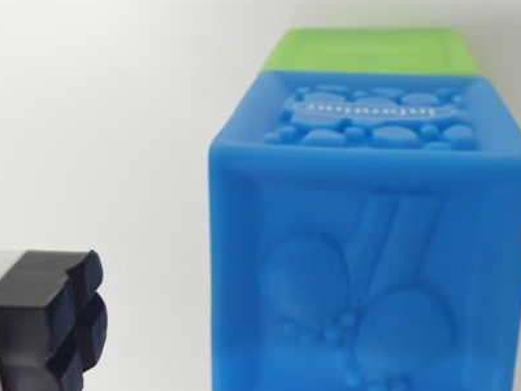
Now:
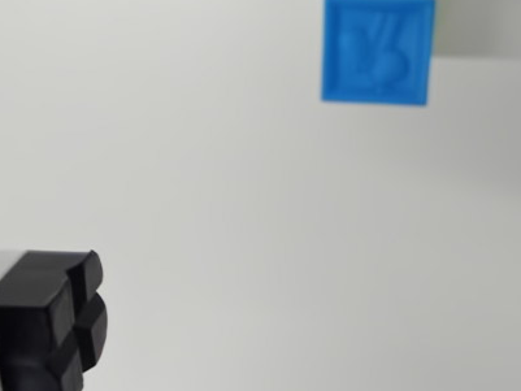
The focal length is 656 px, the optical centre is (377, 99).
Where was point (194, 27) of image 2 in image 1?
[13, 135]
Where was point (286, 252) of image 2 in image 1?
out of view
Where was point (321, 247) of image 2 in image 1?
out of view
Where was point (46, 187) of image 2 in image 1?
out of view
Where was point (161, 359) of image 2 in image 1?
out of view
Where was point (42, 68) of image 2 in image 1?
out of view
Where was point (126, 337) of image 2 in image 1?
out of view
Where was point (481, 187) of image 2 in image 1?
out of view
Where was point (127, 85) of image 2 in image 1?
out of view
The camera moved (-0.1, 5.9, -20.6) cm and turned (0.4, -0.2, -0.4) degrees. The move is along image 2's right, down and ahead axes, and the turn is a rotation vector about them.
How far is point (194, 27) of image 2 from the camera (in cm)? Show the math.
In image 1: (13, 135)
Lens distortion: small
Without the rotation = (13, 135) rotated by (-0.4, 0.2, 0.4) degrees = (16, 137)
Parallax in x = 16 - 194 = -178 px
Pixels from centre = 16 - 377 = -361 px
Depth = (focal length · move right - pixels from centre · move ahead) / parallax = (656 · (-0.1) - (-361) · (-20.6)) / (-178) = (-65.6 - 7436.6) / (-178) = -7502.2 / (-178) = 42.1 cm
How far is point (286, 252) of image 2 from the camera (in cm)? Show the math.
In image 1: out of view, so can't triangulate
Estimated depth ≈ 47.2 cm
